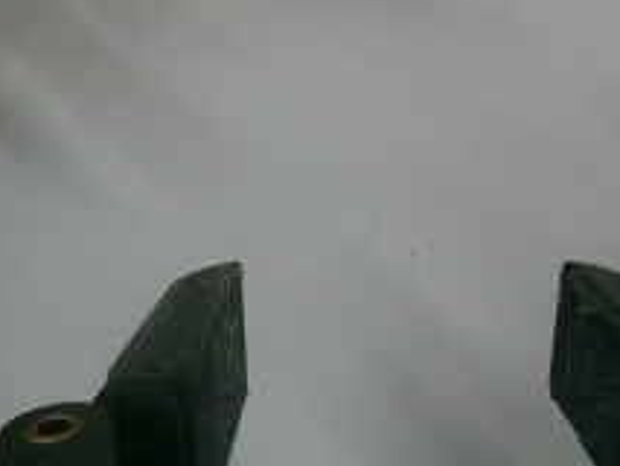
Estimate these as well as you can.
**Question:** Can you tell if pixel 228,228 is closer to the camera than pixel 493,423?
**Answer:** no

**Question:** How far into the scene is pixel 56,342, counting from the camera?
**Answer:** roughly 18.7 cm

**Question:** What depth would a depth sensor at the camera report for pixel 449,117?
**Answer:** roughly 20.4 cm

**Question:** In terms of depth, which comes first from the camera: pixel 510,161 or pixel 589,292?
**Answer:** pixel 589,292

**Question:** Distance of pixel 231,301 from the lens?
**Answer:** roughly 9.5 cm

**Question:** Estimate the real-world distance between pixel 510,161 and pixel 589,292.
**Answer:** roughly 10.2 cm

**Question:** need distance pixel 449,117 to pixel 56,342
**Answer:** roughly 13.8 cm

